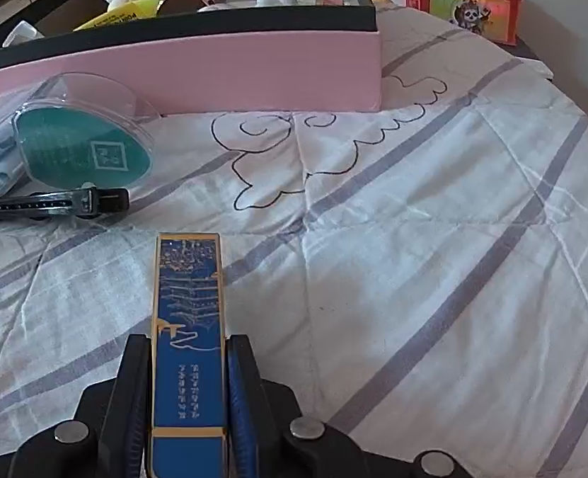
Comparing the spot at pixel (9, 206) and the spot at pixel (379, 401), the smaller distance from the camera belongs to the spot at pixel (379, 401).
Looking at the spot at pixel (102, 424) and the spot at pixel (519, 252), the camera sits closer to the spot at pixel (102, 424).
In terms of distance to the camera, between the spot at pixel (6, 134) and the spot at pixel (356, 423) the larger belongs to the spot at pixel (6, 134).
The camera sees the spot at pixel (7, 376) at a depth of 0.120 meters.
In the real scene, the spot at pixel (102, 424) and the spot at pixel (519, 252) are separated by 0.153 meters, point to point.
